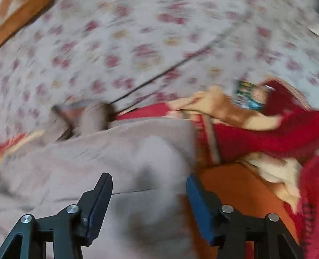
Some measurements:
The distance from the bedspread @ (150, 48) to point (213, 73) is 128mm.
Of the bedspread @ (150, 48) and point (159, 204), the one with the larger depth is the bedspread @ (150, 48).
The actual distance between point (248, 172) and point (115, 102) is close to 267mm.
From the lens, point (196, 143) is about 202mm away.
A straight line from point (41, 94) to point (196, 143) would be 364mm long.
From point (159, 204) to point (93, 63) it is 289mm.
The depth of point (213, 73) is 293mm.
